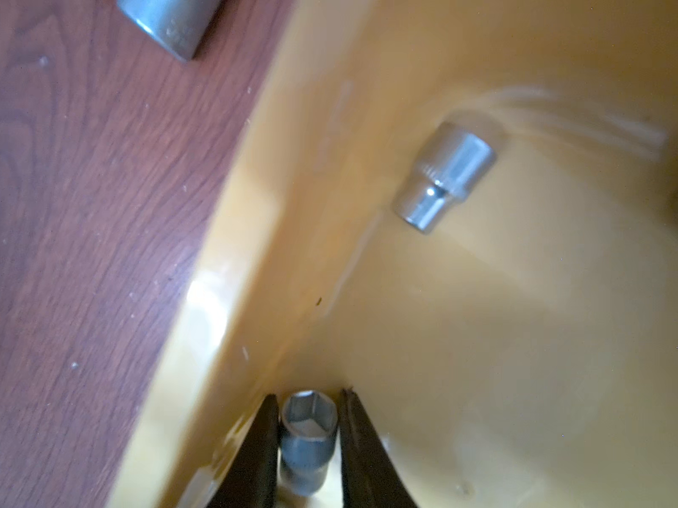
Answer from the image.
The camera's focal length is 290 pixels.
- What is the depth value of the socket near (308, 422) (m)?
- 0.084 metres
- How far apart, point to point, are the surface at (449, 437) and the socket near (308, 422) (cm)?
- 4.6 centimetres
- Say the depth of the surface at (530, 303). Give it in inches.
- 3.4 inches
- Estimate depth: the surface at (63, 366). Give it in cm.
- 10.2 centimetres
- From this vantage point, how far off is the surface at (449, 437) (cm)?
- 9.5 centimetres
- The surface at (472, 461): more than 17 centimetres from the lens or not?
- no
